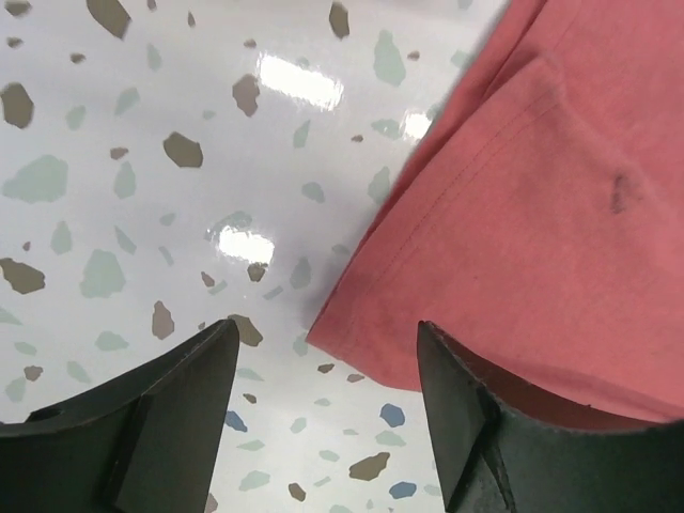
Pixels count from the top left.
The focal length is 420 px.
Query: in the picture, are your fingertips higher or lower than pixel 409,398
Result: Higher.
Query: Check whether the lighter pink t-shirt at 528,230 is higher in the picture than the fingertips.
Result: Yes.
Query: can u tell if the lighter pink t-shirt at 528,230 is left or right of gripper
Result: Right.
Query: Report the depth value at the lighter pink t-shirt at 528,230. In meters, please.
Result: 0.197 metres.
